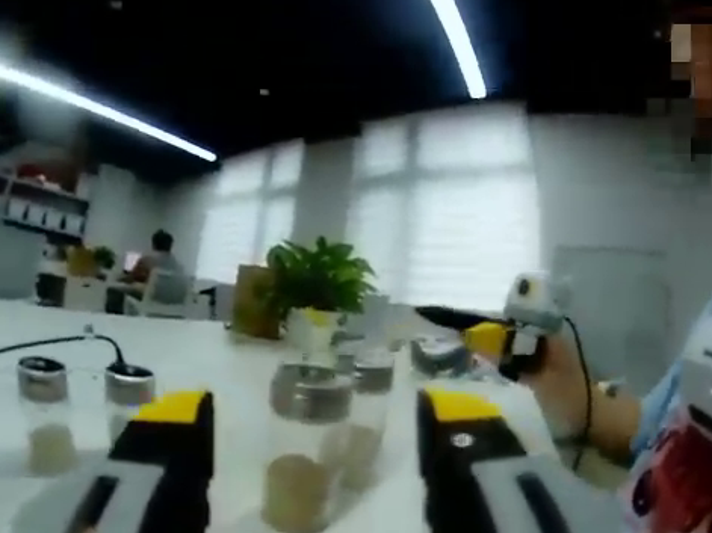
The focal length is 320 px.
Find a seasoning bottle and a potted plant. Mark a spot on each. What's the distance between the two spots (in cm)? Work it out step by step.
Seasoning bottle: at (310, 400), depth ≈ 17.4 cm
Potted plant: at (319, 284), depth ≈ 99.9 cm
Offset in the image plane ≈ 1.4 cm
Depth offset = 99.9 - 17.4 = 82.5 cm
Straight-line distance = sqrt(offset in the image plane^2 + depth offset^2) = sqrt(1.4^2 + 82.5^2) = 82.5 cm
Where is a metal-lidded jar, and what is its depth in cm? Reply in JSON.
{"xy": [129, 382], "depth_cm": 19.9}
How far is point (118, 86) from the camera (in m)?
2.468
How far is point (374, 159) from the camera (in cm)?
289.5
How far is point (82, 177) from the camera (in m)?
3.817
